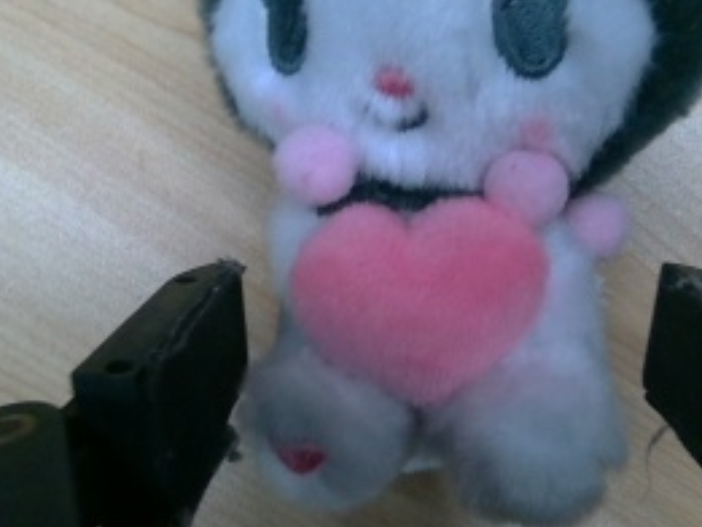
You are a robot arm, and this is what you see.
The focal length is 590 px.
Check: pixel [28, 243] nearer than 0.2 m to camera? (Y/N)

Y.

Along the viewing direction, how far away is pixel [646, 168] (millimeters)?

Close to 113 mm.

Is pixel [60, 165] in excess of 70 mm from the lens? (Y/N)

Y.

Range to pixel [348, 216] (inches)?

3.0 in from the camera.

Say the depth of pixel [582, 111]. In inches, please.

Approximately 2.8 in.

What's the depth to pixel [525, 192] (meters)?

Depth: 0.073 m.

